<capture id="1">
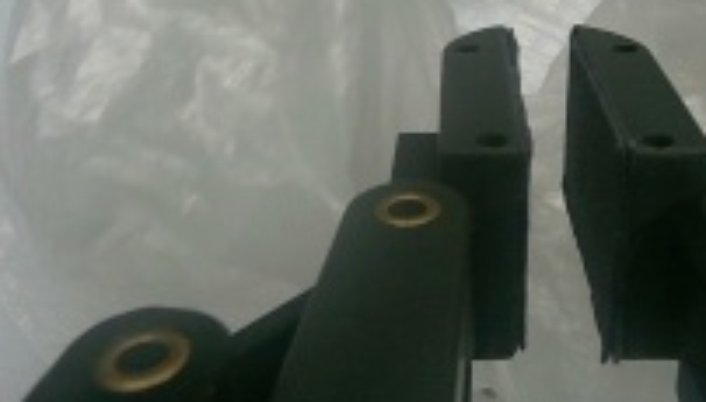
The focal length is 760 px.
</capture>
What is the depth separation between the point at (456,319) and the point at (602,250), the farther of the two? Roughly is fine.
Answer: 24 mm.
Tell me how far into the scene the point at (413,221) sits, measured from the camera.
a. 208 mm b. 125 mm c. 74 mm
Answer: c. 74 mm
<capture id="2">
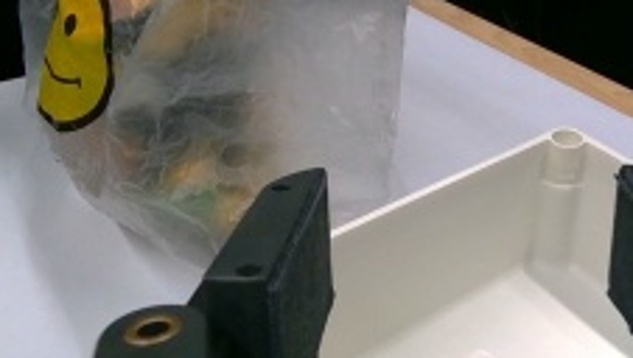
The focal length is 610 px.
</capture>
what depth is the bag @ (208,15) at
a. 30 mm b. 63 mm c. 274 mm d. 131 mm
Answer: c. 274 mm
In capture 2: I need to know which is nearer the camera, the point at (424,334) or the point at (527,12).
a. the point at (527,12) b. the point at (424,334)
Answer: b. the point at (424,334)
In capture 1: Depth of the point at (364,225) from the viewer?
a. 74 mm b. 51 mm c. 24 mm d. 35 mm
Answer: a. 74 mm
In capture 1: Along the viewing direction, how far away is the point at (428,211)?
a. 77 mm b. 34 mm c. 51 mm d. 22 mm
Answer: a. 77 mm
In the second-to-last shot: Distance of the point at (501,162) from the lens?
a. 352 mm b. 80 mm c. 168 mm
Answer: b. 80 mm
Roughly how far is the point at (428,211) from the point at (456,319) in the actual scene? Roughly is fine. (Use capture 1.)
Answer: 17 mm.
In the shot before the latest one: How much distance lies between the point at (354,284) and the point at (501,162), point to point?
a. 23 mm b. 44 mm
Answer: a. 23 mm
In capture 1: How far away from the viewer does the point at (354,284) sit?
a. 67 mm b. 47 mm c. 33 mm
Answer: a. 67 mm
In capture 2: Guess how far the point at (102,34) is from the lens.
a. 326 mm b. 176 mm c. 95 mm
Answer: a. 326 mm
